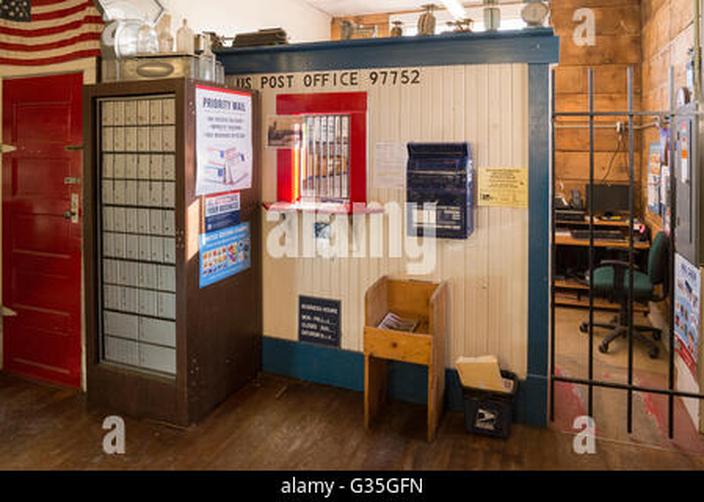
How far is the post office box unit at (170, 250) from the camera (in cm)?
308.2
